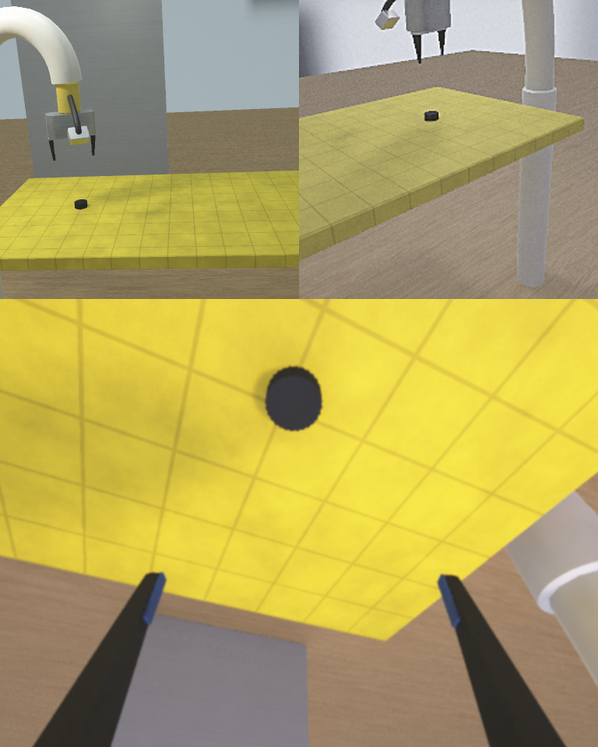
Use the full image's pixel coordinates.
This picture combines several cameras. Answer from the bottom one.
### find the forward offset of the cap near (293, 399) from the fingertips along the gripper's pointing direction
Tell me briefly.
I'd say 11.8 centimetres.

### Give the horizontal offset in the image from the fingertips to the cap near (293, 399). Tell me briefly.
0.6 centimetres to the left or so.

